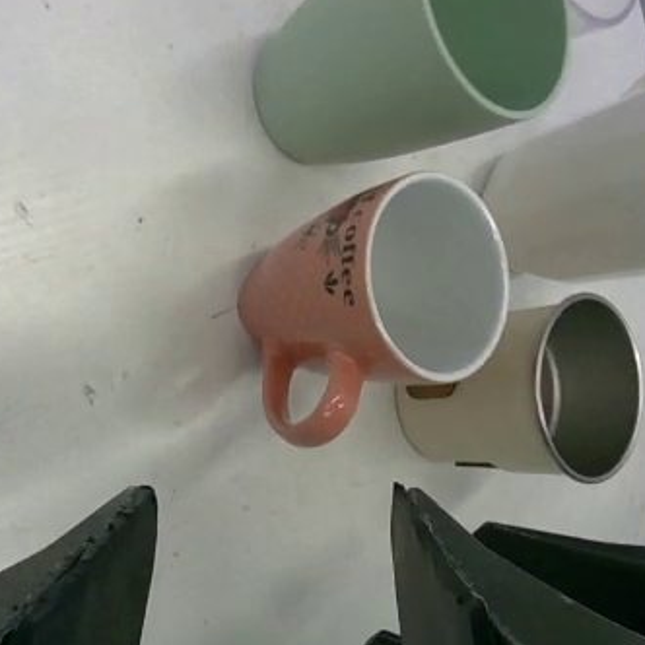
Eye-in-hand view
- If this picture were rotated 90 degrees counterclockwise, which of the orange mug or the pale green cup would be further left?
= the pale green cup
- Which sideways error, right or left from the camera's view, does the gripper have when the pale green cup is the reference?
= left
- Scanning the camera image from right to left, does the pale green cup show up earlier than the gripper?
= yes
